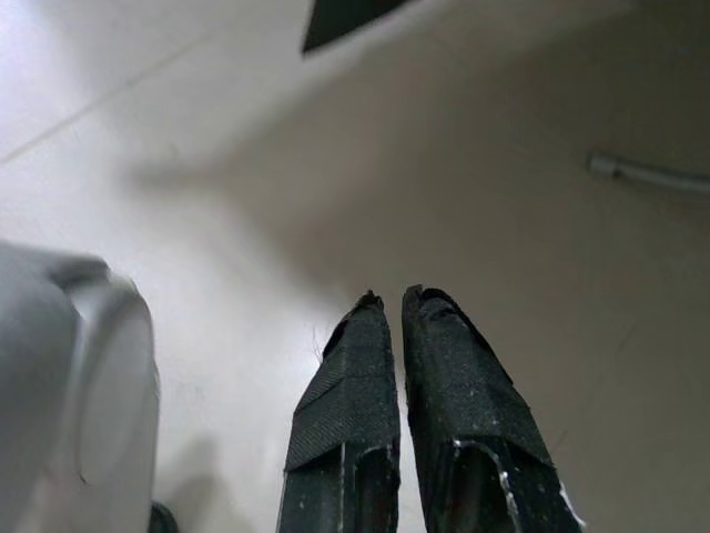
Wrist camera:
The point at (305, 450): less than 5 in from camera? yep
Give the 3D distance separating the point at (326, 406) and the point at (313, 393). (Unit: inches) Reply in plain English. The point at (326, 406) and the point at (313, 393) are 0.2 in apart.
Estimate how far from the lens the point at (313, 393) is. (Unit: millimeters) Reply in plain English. The camera sees the point at (313, 393) at a depth of 72 mm.
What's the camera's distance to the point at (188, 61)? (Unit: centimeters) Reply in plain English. Measured from the camera, the point at (188, 61) is 50.4 cm away.
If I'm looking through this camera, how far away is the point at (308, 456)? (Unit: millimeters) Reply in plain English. Relative to the camera, the point at (308, 456) sits at a depth of 62 mm.
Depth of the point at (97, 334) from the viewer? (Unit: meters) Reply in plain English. Looking through the camera, the point at (97, 334) is about 0.156 m away.
